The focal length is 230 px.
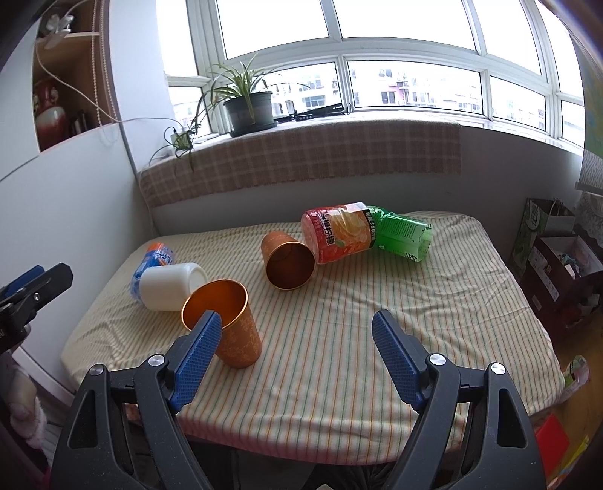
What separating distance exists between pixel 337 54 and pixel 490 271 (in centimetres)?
116.9

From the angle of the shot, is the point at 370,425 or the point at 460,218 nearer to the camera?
the point at 370,425

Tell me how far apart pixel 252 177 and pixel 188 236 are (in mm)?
219

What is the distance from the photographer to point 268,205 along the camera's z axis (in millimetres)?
586

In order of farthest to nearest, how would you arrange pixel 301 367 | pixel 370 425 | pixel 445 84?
pixel 445 84 → pixel 301 367 → pixel 370 425

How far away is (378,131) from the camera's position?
442 millimetres

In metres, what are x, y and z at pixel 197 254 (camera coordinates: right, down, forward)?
(-0.207, 0.006, 0.453)

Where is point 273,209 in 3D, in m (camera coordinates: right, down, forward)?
(-0.060, -0.109, 0.588)

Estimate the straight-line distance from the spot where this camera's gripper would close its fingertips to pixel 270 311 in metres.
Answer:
0.18

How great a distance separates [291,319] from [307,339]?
0.04 metres

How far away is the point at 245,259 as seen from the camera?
408mm

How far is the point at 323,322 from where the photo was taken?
26.9 centimetres

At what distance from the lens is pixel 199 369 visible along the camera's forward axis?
0.260 ft

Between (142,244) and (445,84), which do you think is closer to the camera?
(142,244)

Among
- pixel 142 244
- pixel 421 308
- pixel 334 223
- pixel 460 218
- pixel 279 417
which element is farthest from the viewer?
pixel 142 244

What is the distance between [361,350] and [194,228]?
23.88 inches

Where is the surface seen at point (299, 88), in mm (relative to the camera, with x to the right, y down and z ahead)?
(9, -867, 1018)

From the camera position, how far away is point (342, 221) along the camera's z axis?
317 mm

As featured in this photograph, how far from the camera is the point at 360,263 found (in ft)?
1.13

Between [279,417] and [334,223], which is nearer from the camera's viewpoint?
[279,417]

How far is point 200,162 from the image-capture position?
0.55 meters

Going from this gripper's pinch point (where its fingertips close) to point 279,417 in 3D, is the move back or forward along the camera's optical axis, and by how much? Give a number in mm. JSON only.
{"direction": "forward", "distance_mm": 46}

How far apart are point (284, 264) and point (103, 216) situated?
55.7 centimetres

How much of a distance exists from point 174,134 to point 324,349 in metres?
0.85

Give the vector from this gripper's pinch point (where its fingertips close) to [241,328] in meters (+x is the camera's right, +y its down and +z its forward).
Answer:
(-0.052, 0.033, 0.069)

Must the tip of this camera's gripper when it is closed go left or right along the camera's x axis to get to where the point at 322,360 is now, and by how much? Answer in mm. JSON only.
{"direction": "right", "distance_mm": 26}

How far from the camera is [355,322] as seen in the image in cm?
25.9
